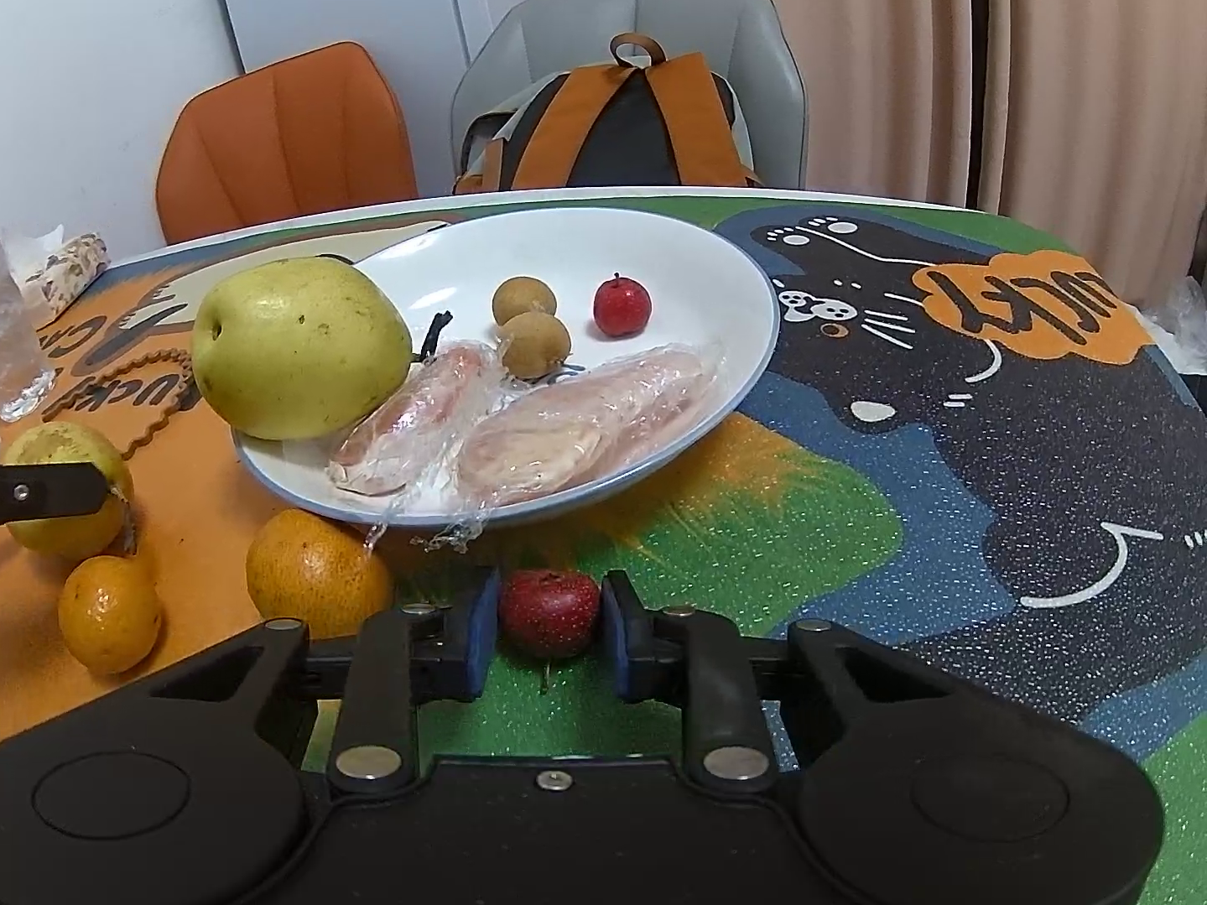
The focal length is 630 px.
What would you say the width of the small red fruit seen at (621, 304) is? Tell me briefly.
2.4 centimeters wide.
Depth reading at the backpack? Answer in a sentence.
It's 62.6 centimeters away.
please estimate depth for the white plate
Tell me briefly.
Approximately 24.2 centimeters.
